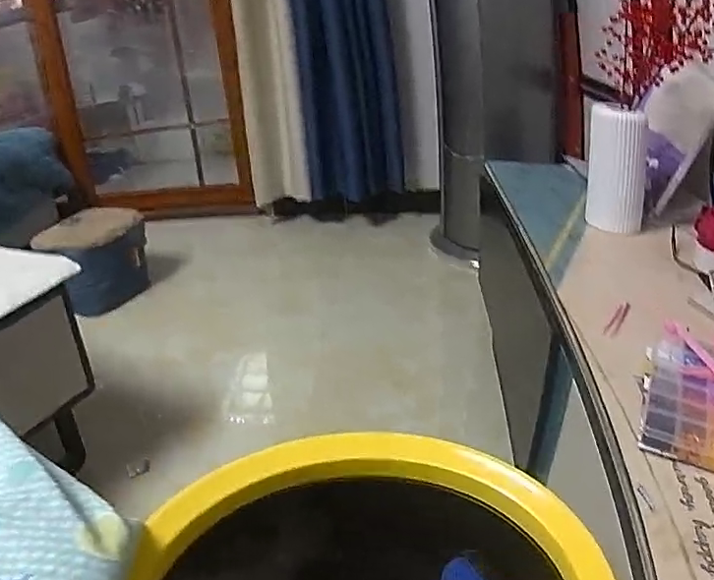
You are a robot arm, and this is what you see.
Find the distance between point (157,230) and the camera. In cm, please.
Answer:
About 227.6 cm from the camera.
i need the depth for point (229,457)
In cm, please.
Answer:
It's about 110.9 cm away.
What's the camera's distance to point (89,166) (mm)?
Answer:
2441 mm.
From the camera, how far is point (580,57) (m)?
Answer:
1.687 m, roughly.
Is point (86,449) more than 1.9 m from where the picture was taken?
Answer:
No
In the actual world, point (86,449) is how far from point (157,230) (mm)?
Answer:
I'd say 1318 mm.
